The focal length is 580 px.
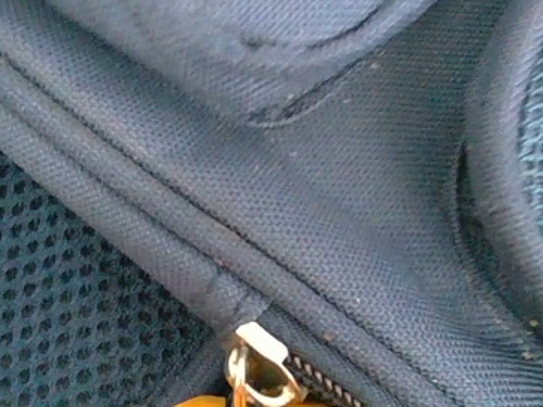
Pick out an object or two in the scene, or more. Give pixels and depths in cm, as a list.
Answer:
- metal zipper slider (264, 370): 8.3 cm

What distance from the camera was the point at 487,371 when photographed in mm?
82

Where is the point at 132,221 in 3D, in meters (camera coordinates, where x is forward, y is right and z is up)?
(0.078, -0.019, -0.002)

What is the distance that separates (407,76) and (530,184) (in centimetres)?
2.7

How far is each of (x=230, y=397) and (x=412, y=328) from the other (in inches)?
1.14

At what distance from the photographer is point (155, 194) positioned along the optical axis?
7.7 centimetres

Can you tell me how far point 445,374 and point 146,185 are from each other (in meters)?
0.047

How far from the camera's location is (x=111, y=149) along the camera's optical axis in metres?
0.077

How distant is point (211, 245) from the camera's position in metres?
0.078

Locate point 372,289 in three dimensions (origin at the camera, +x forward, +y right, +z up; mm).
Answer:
(80, 14, -12)

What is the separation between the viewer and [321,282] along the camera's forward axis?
0.078m

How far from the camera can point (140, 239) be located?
78 mm

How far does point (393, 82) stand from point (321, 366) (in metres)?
0.047

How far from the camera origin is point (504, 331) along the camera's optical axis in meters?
0.088

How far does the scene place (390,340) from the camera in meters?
0.078
